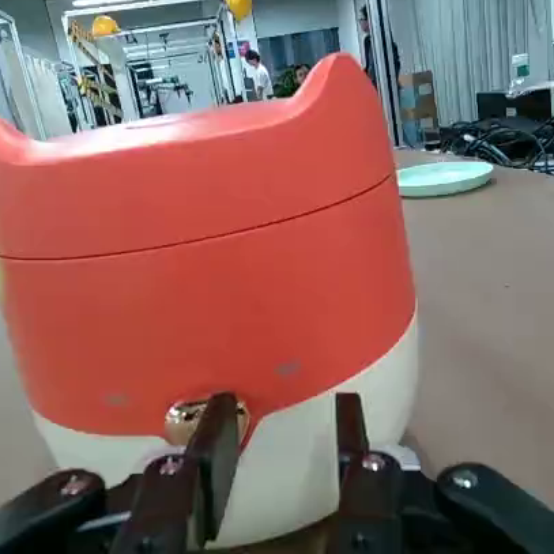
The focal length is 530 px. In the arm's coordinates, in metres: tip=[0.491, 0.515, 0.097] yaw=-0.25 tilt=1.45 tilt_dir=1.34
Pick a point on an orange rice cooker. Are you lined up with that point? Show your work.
Orange rice cooker: pixel (207, 331)
Where the gripper would land if lowered vertically: below the picture
Error right in the picture ≈ -0.024 m
Error up in the picture ≈ 0.016 m
Picture right, in the arm's axes = (cos(yaw), sin(yaw)) = (cos(-0.25), sin(-0.25)) = (0.969, -0.247)
Picture up, in the arm's axes = (-sin(yaw), cos(yaw)) = (0.247, 0.969)
Move = error right × picture right + error up × picture up = -0.024 × (0.969, -0.247) + 0.016 × (0.247, 0.969) = (-0.019, 0.021) m
Goal = tip + move = (0.491, 0.515) + (-0.019, 0.021) = (0.472, 0.536) m
Length of the move = √((-0.019)² + 0.021²) = 0.028 m
Lined up (within 0.02 m)? 0.028 ≥ 0.02, so no
